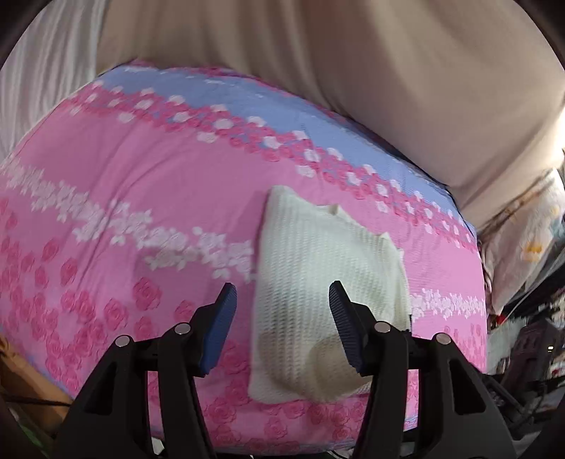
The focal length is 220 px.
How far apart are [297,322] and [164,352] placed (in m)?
0.157

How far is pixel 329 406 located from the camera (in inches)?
8.25

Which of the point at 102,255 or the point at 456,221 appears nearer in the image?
the point at 102,255

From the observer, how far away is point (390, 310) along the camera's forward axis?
24.3 centimetres

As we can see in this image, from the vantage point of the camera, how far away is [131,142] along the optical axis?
0.286 metres

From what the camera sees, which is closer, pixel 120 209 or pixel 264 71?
pixel 120 209

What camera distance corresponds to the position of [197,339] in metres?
0.071

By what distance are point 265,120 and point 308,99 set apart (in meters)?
0.248

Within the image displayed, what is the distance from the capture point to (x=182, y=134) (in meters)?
0.336

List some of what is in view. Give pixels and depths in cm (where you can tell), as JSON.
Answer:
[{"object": "small cream knit sweater", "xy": [318, 282], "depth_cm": 22.8}, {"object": "beige curtain", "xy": [388, 71], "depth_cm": 36.0}, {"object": "pillow", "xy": [526, 247]}, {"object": "pink floral bedcover", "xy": [141, 198], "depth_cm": 25.5}]

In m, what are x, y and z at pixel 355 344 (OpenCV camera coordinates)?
(0.030, 0.047, 0.076)

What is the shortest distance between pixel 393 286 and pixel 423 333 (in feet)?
0.611

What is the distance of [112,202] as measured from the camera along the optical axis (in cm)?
23.1

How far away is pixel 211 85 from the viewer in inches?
17.27

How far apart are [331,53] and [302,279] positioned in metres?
0.538

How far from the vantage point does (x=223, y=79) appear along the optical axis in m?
0.489

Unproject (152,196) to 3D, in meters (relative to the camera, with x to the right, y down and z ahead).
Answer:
(-0.182, -0.046, 0.264)

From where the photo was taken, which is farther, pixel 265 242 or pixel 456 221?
pixel 456 221
